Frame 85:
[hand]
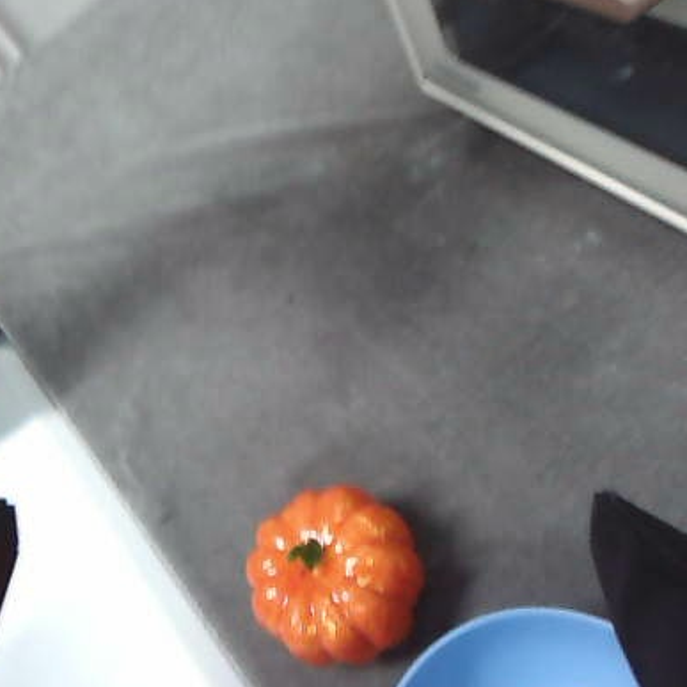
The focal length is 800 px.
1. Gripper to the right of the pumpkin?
no
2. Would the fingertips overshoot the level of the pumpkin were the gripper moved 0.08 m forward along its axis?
no
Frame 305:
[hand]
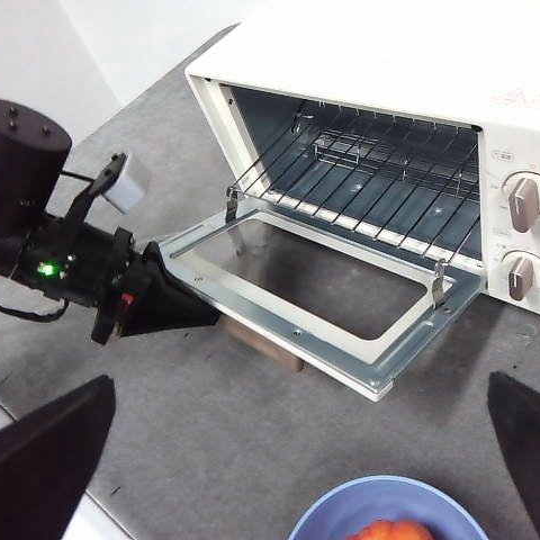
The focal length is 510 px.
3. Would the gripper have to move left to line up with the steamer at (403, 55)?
no
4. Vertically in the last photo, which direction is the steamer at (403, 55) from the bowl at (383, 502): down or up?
up
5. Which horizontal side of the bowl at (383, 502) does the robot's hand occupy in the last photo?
left
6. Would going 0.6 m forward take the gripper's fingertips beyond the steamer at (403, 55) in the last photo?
yes
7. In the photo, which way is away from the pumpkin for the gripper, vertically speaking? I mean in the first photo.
up
